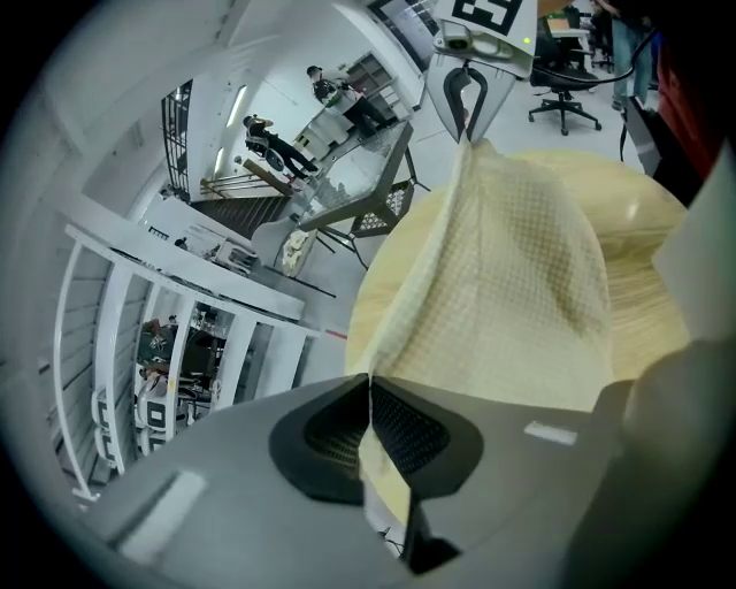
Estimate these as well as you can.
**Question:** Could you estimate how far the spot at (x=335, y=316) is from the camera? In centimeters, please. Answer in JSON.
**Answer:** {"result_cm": 147}

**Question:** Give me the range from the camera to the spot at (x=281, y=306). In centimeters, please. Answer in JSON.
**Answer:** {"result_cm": 169}

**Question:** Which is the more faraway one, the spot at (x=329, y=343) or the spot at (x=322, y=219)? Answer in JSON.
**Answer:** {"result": "spot at (x=329, y=343)"}

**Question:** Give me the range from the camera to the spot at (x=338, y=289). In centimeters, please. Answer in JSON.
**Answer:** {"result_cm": 158}

